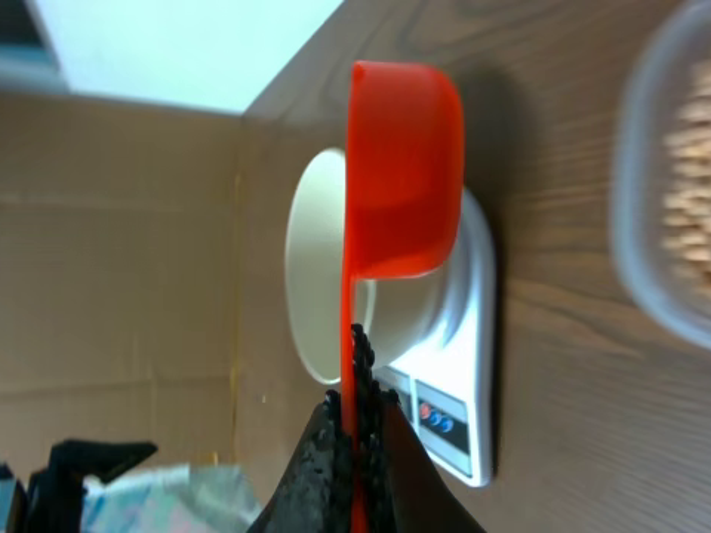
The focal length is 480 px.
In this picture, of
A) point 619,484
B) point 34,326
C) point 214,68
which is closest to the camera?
point 619,484

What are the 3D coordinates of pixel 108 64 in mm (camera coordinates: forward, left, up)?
(820, 431, 353)

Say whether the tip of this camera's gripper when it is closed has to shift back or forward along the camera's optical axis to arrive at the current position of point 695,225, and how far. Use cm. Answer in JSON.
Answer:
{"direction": "forward", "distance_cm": 6.8}

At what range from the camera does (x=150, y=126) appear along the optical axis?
1.014 metres

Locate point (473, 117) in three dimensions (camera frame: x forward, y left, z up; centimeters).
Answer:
(35.8, -8.7, 11.1)

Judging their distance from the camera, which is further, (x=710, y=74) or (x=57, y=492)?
(x=57, y=492)

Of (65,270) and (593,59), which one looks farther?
(65,270)

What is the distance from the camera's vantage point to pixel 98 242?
3.223 feet

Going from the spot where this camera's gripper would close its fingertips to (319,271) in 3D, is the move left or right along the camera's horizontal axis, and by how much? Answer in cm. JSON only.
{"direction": "left", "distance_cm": 3.0}

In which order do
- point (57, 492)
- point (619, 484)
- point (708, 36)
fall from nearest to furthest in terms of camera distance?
point (708, 36)
point (619, 484)
point (57, 492)

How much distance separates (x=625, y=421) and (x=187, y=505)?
1110mm

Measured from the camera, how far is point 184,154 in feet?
3.433

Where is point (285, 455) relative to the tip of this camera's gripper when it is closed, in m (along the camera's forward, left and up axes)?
(0.678, 0.111, -0.270)

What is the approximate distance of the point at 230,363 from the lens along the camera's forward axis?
3.647ft

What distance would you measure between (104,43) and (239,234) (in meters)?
0.473

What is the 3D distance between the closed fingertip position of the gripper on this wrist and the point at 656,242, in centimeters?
13.6

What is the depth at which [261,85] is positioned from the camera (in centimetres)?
88.6

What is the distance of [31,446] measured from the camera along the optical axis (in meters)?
0.955

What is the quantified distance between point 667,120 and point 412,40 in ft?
1.029

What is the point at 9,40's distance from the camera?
34.76 inches

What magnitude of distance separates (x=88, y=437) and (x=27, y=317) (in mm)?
280

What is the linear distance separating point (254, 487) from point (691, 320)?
96.5cm

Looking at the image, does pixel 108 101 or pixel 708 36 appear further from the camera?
pixel 108 101

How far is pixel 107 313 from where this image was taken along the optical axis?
99.8 centimetres

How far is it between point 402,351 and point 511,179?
137 millimetres

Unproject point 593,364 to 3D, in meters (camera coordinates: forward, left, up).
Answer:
(0.266, -0.130, -0.054)

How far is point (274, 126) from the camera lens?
83.2 centimetres
